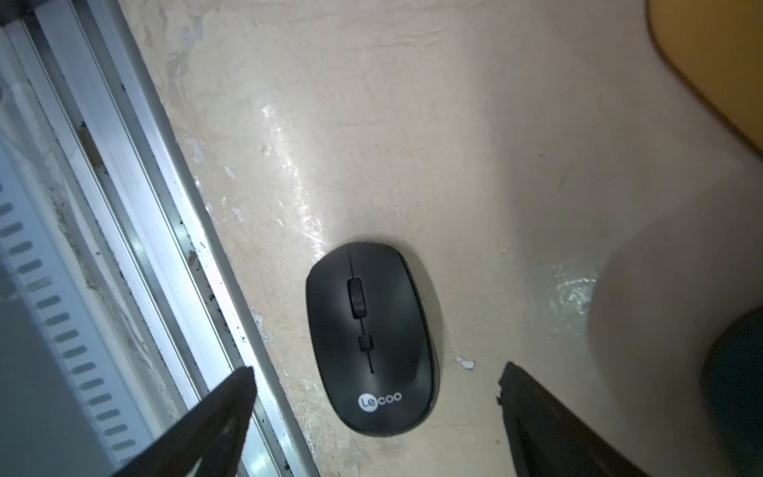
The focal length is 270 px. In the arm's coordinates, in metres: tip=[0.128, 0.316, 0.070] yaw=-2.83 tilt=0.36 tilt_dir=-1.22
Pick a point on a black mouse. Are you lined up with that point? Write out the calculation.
Black mouse: pixel (369, 333)
Going straight down, the gripper lands at: (379, 345)
Error right in the picture ≈ -0.004 m
Error up in the picture ≈ 0.003 m
Picture right, in the arm's axes = (cos(yaw), sin(yaw)) = (cos(-2.83), sin(-2.83)) = (-0.952, -0.307)
Picture up, in the arm's axes = (-sin(yaw), cos(yaw)) = (0.307, -0.952)
Move = error right × picture right + error up × picture up = -0.004 × (-0.952, -0.307) + 0.003 × (0.307, -0.952) = (0.005, -0.002) m
New position = tip + move = (0.128, 0.316) + (0.005, -0.002) = (0.133, 0.314) m
Distance to move = √(0.005² + (-0.002)²) = 0.005 m
Lined up (within 0.02 m)? 0.005 < 0.02, so yes
